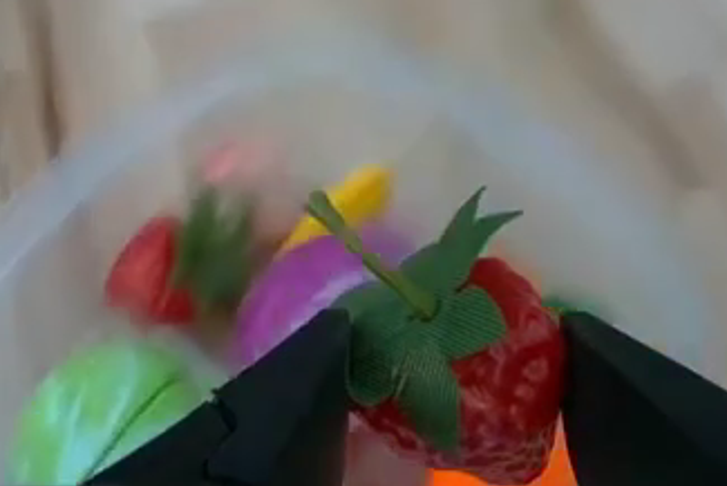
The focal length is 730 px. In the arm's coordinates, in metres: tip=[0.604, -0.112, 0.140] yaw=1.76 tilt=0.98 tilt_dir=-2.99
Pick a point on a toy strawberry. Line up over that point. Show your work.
Toy strawberry: pixel (457, 341)
Going straight down, the gripper lands at: (453, 342)
Gap right in the picture ≈ -0.002 m
Gap up in the picture ≈ -0.006 m
Picture right, in the arm's axes = (cos(yaw), sin(yaw)) = (cos(1.76), sin(1.76)) = (-0.188, 0.982)
Picture up, in the arm's axes = (-sin(yaw), cos(yaw)) = (-0.982, -0.188)
Move = gap right * picture right + gap up * picture up = -0.002 * (-0.188, 0.982) + (-0.006) * (-0.982, -0.188) = (0.006, -0.001) m
Goal = tip + move = (0.604, -0.112) + (0.006, -0.001) = (0.610, -0.113) m
Distance to move = sqrt(0.006^2 + (-0.001)^2) = 0.006 m
Lined up before moving (within 0.02 m)? 0.006 < 0.02, so yes
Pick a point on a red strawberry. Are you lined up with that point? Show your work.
Red strawberry: pixel (184, 265)
Going straight down, the gripper lands at: (453, 342)
Gap right in the picture ≈ -0.065 m
Gap up in the picture ≈ 0.063 m
Picture right, in the arm's axes = (cos(yaw), sin(yaw)) = (cos(1.76), sin(1.76)) = (-0.188, 0.982)
Picture up, in the arm's axes = (-sin(yaw), cos(yaw)) = (-0.982, -0.188)
Move = gap right * picture right + gap up * picture up = -0.065 * (-0.188, 0.982) + 0.063 * (-0.982, -0.188) = (-0.050, -0.076) m
Goal = tip + move = (0.604, -0.112) + (-0.050, -0.076) = (0.554, -0.188) m
Distance to move = sqrt((-0.050)^2 + (-0.076)^2) = 0.091 m
Lined up (within 0.02 m)? 0.091 >= 0.02, so no
